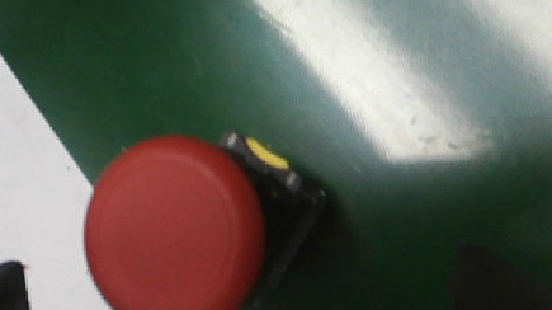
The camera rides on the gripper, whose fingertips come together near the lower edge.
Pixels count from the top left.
<question>The red button: left or right of the hand? Answer in a sentence.</question>
<answer>I'm going with left.</answer>
<question>How far must I push the gripper forward so the fingertips line up with the red button? Tell me briefly.</question>
<answer>7 millimetres from the fingertips.</answer>
<question>In the gripper's own coordinates, how far up or down is the red button from its approach axis? Tell me briefly.</question>
<answer>Approximately 14 millimetres up.</answer>
